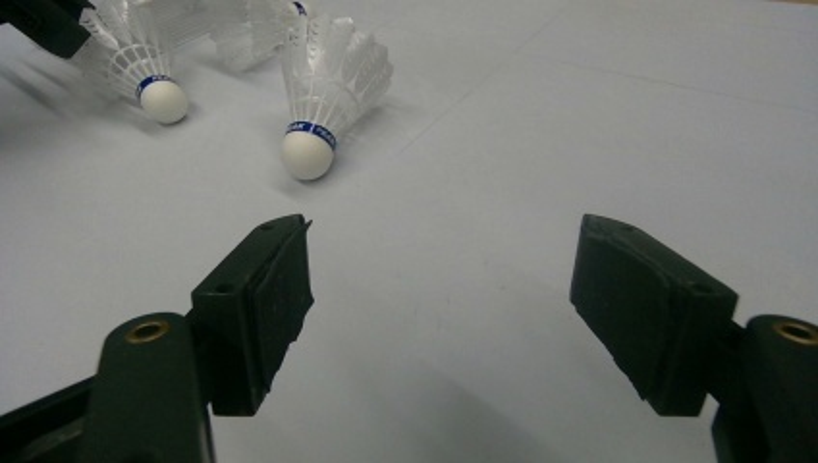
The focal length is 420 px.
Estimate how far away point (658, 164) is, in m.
0.194
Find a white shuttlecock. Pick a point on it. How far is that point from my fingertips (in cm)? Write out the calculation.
Where the fingertips would meet: at (441, 255), depth ≈ 11.2 cm
White shuttlecock: at (336, 68), depth ≈ 20.9 cm
Forward = object depth - fingertip depth = 20.9 - 11.2 = 9.7 cm
Right of the fingertips ≈ -4.5 cm
Down from the fingertips ≈ -8.8 cm
Distance = √(forward² + right² + down²) = √(9.7² + (-4.5)² + (-8.8)²) = 13.8 cm
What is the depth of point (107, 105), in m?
0.292
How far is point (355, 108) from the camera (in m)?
0.217
